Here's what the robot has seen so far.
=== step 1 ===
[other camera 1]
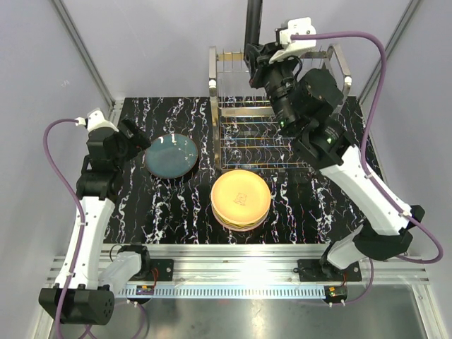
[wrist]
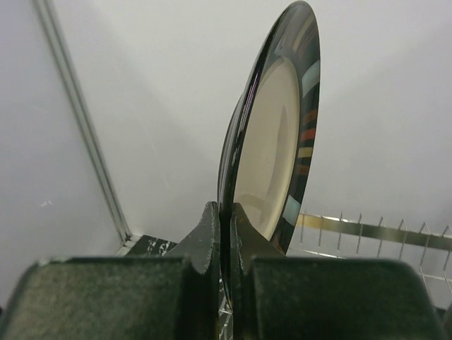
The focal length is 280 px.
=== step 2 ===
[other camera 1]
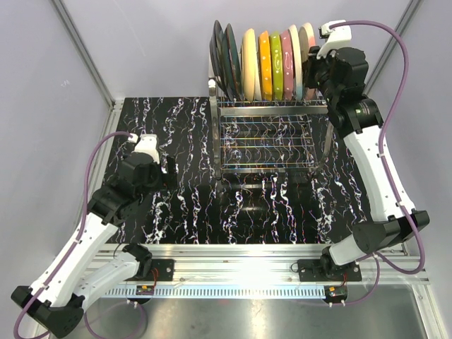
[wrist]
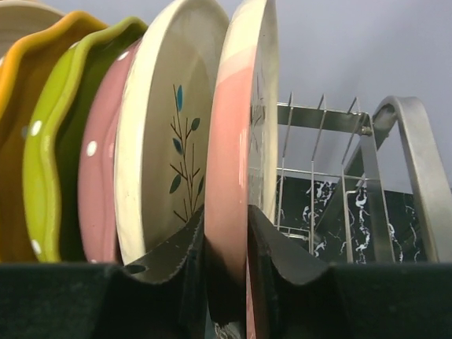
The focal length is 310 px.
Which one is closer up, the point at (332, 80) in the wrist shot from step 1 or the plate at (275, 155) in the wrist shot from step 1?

Of the point at (332, 80) in the wrist shot from step 1 and the plate at (275, 155) in the wrist shot from step 1, nearest the camera position is the plate at (275, 155) in the wrist shot from step 1.

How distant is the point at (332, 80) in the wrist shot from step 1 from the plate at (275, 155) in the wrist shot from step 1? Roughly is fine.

The Euclidean distance from the plate at (275, 155) in the wrist shot from step 1 to the point at (332, 80) in the wrist shot from step 1 measures 38 cm.

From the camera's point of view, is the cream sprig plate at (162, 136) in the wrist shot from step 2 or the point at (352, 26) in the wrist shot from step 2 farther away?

From the camera's viewpoint, the farther of the point at (352, 26) in the wrist shot from step 2 and the cream sprig plate at (162, 136) in the wrist shot from step 2 is the point at (352, 26) in the wrist shot from step 2.

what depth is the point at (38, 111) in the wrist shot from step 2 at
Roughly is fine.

The point at (38, 111) in the wrist shot from step 2 sits 13 cm from the camera.

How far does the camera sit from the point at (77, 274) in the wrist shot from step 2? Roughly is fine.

Along the camera's viewing axis, the point at (77, 274) in the wrist shot from step 2 is 3 cm out.

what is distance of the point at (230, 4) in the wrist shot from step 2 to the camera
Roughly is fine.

The camera is separated from the point at (230, 4) in the wrist shot from step 2 by 40 cm.

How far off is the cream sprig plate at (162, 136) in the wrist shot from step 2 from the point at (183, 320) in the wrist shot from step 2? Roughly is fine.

Measured point to point, the point at (183, 320) in the wrist shot from step 2 and the cream sprig plate at (162, 136) in the wrist shot from step 2 are 8 cm apart.

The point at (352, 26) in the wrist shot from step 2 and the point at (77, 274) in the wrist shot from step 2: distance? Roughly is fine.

As the crow flies, the point at (352, 26) in the wrist shot from step 2 to the point at (77, 274) in the wrist shot from step 2 is 45 cm.

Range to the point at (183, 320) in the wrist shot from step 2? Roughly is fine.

The camera is separated from the point at (183, 320) in the wrist shot from step 2 by 8 cm.

